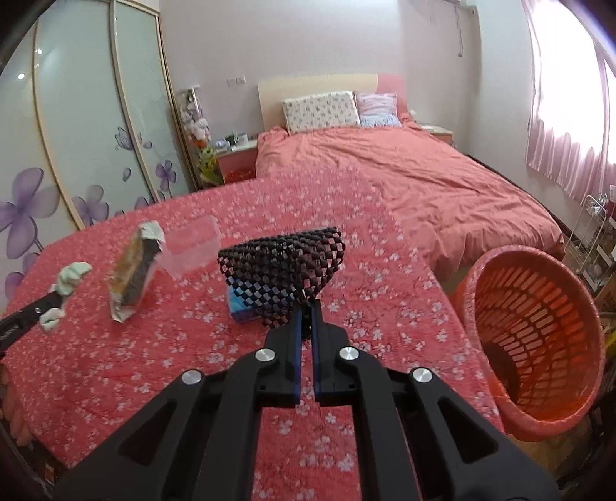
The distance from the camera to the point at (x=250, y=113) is 2020 mm.
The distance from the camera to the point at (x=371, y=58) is 1732 mm.
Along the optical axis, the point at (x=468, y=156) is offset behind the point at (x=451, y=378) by 2272 mm.
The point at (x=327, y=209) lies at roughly 363 mm from the camera.
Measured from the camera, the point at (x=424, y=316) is 199 mm away.
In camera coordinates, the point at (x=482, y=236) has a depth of 633 mm.
